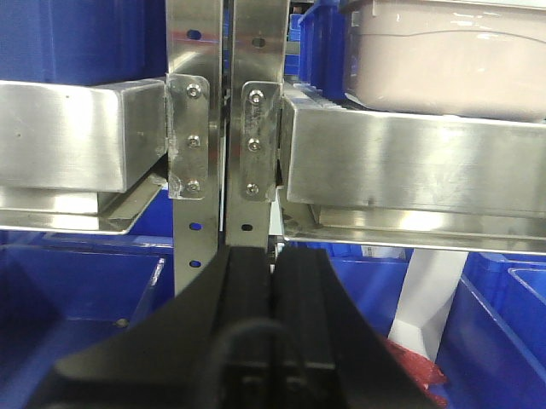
[request] Depth estimate for the spot at pixel <159, 387>, please. Measure in millimeters. Reply in plain English.
[reply] About 56 mm.
[request] Estimate, in the real 3D scene, the distance from the spot at pixel <258, 355> to the spot at pixel <192, 220>. Measure in millimeters. Reply in plain English.
[reply] I'd say 397 mm.
[request] Which lies at the greater depth: the perforated upright posts near <244, 68> or the spot at pixel <36, 215>? Reply in plain English.
[reply] My answer is the perforated upright posts near <244, 68>.
[request] How far does the spot at pixel <258, 355> lie from the point of view of this shot? Measure in millimeters. Reply in plain English.
[reply] Its depth is about 70 mm.
[request] What's the spatial distance between the spot at pixel <224, 73> and the perforated upright posts near <244, 68>? Measure in millimeters. Reply in plain English.
[reply] Around 19 mm.
[request] Tell which is farther away: the spot at pixel <224, 73> or the spot at pixel <119, 354>. Reply in plain English.
[reply] That would be the spot at pixel <224, 73>.
[request] Relative to the camera, is the spot at pixel <297, 269> nearer than the spot at pixel <192, 220>?
[reply] yes
[request] What's the length of the vector from the spot at pixel <297, 269> to the spot at pixel <36, 215>? Measure in millimeters. Reply in plain English.
[reply] About 270 mm, straight-line.
